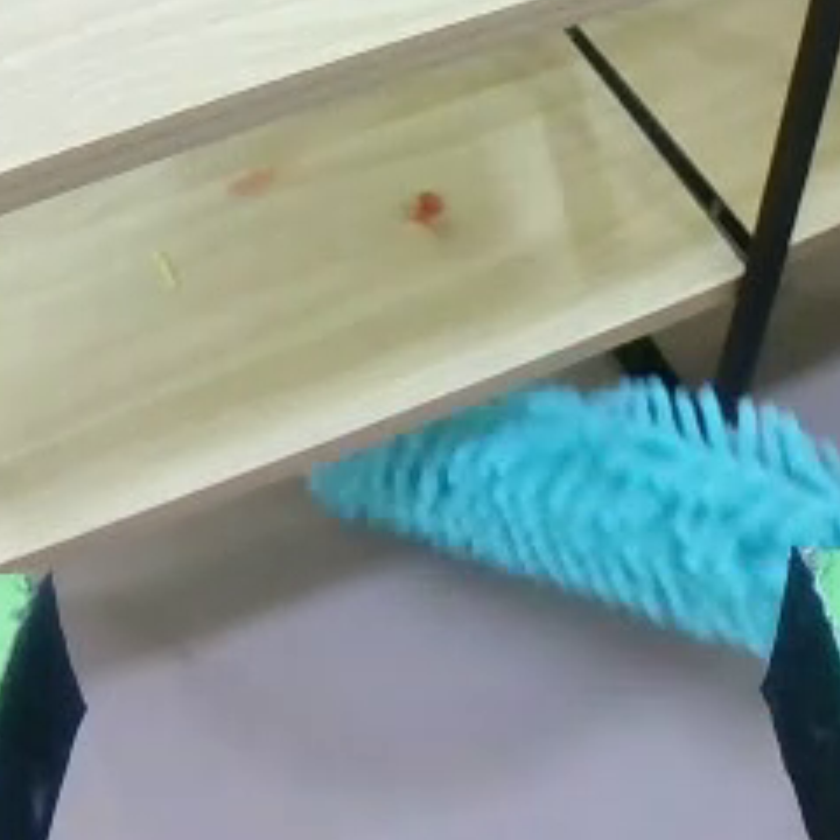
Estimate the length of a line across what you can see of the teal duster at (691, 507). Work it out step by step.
True size ≈ 8.8 cm
Endpoints: (654, 620), (723, 414)
Apparent size = √((723 - 654)² + (620 - 414)²) = 217 px
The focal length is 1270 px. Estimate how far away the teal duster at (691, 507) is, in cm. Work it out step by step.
Distance from the camera = focal length × true size / apparent size = 1270 × 8.8 / 217 = 51.5 cm
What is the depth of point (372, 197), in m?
0.537
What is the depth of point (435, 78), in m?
0.583
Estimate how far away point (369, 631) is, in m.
0.581
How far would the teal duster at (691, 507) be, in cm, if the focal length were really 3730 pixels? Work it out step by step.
Distance from the camera = focal length × true size / apparent size = 3730 × 8.8 / 217 = 151.3 cm
